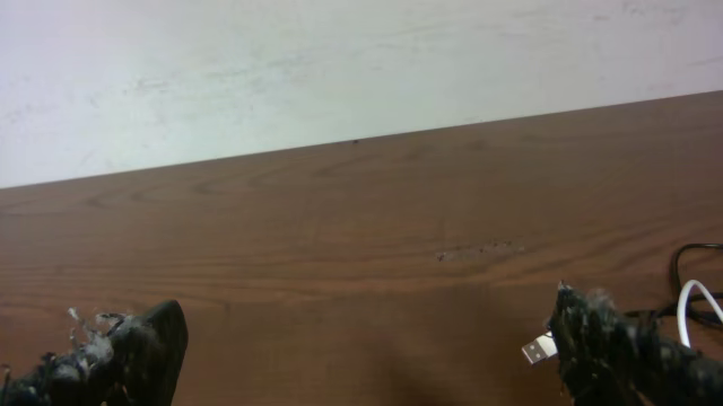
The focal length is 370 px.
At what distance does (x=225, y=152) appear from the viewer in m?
0.637

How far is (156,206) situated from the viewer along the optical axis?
0.534m

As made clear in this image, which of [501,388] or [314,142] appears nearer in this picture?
[501,388]

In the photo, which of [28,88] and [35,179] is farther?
[35,179]

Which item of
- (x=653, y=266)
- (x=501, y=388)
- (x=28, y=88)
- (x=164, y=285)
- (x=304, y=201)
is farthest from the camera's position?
(x=28, y=88)

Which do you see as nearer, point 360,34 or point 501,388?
point 501,388

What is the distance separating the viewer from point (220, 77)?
0.566 meters

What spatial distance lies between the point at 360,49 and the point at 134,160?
0.456 meters

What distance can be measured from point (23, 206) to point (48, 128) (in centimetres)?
14.4

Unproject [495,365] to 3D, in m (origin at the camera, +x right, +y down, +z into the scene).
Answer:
(0.094, 0.113, 0.250)

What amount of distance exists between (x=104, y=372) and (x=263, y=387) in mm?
227

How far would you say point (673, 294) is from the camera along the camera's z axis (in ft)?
0.890

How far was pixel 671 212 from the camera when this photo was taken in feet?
1.130

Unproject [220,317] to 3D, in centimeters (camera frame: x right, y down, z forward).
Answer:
(-12.5, 10.6, 33.2)

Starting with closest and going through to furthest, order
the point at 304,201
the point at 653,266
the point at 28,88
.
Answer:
the point at 653,266 → the point at 304,201 → the point at 28,88

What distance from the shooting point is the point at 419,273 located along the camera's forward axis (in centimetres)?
33.6

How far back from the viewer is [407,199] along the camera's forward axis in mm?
439

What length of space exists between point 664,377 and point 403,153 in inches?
19.27

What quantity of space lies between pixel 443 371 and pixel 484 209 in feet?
0.650

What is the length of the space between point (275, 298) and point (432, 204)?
0.200 m

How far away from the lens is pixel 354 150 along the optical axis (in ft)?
1.889

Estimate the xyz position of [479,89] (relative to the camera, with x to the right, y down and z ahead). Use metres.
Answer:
(0.181, -0.167, 0.545)

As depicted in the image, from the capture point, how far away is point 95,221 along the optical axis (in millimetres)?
530
